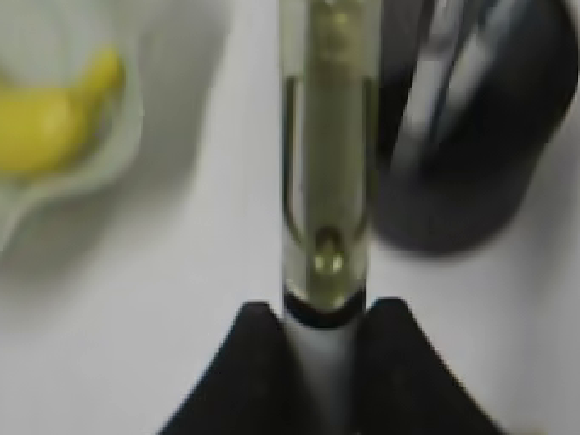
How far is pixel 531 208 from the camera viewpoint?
0.349 metres

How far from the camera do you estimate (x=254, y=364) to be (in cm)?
9.9

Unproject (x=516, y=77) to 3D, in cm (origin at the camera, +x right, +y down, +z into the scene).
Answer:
(7.7, -4.7, 27.8)

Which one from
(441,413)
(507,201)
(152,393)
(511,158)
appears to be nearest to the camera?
(441,413)

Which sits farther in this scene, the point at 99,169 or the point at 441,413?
the point at 99,169

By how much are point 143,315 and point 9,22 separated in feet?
0.538

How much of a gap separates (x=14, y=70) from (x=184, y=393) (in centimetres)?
17.5

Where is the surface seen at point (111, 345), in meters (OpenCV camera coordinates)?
(-0.072, 0.052, 0.345)

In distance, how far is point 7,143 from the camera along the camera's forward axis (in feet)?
1.095

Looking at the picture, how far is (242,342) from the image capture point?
0.104 m

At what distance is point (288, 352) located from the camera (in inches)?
4.41

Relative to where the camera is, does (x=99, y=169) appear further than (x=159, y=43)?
No

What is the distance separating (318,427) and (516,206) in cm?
23.9

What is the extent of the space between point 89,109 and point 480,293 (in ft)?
0.572

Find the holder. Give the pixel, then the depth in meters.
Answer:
(487, 141), 0.279 meters

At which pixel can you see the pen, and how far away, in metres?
(327, 141), 0.096 metres

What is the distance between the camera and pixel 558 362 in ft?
1.081

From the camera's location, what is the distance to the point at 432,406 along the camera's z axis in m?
0.089

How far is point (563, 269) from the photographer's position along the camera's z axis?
0.340m
